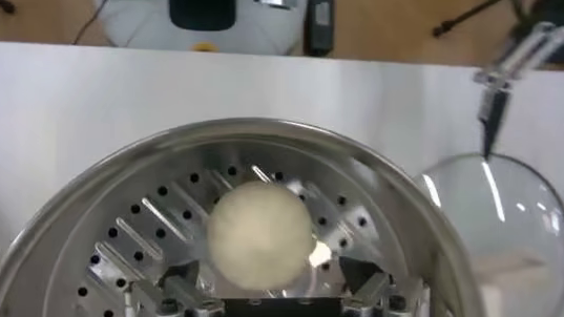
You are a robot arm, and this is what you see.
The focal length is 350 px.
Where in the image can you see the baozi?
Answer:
(260, 236)
